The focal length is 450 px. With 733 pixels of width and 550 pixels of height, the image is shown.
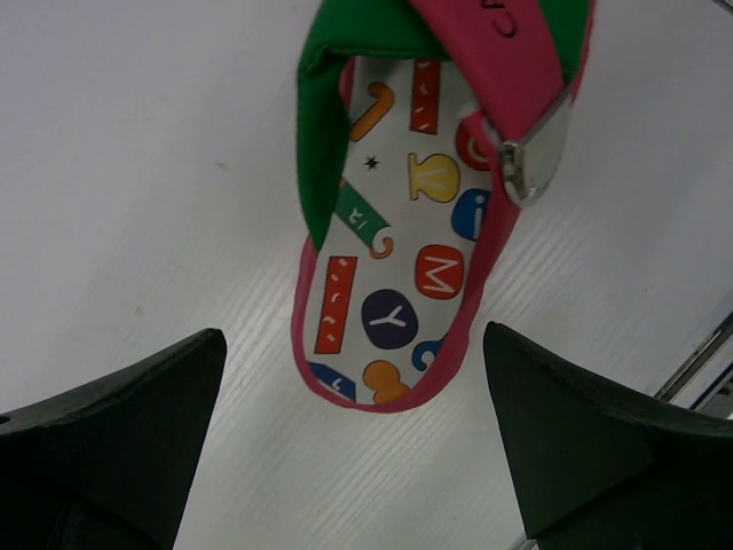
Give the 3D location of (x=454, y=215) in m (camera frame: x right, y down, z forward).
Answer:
(0.035, -0.026, 0.188)

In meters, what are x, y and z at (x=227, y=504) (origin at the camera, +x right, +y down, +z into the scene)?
(-0.079, 0.126, 0.250)

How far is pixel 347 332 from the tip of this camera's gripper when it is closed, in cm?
4.6

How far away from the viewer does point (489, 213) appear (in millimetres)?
182

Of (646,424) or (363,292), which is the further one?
(363,292)

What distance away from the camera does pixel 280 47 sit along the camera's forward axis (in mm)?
221

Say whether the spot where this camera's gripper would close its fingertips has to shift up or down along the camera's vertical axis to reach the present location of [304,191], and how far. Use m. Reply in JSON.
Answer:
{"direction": "up", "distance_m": 0.052}

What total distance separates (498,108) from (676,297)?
0.15m

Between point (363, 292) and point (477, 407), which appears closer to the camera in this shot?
point (363, 292)

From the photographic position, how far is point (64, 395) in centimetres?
9.0

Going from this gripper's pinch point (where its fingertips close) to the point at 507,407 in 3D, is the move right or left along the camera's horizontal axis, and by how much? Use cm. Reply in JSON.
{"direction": "right", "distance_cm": 4.4}

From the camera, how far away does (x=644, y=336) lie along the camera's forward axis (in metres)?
0.22

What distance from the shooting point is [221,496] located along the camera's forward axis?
0.820 ft

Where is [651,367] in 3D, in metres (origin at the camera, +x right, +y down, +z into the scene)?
(0.142, 0.045, 0.225)

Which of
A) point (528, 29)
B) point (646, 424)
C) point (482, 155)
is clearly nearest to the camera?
point (646, 424)

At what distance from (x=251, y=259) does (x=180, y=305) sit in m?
0.05

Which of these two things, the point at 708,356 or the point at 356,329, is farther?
the point at 708,356

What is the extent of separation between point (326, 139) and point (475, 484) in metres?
0.19

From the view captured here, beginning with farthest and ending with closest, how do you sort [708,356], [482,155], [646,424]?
1. [708,356]
2. [482,155]
3. [646,424]

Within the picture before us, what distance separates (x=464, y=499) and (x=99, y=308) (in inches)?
8.72

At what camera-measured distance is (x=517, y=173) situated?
0.14 meters

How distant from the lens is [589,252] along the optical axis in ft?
0.72

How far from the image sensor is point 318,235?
0.617ft

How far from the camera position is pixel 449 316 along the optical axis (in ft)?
0.63

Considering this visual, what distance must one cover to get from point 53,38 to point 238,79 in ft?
0.33

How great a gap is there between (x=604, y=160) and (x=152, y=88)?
22.7 centimetres

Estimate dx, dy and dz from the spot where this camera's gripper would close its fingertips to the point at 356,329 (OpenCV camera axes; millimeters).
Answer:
(0, 3, 46)
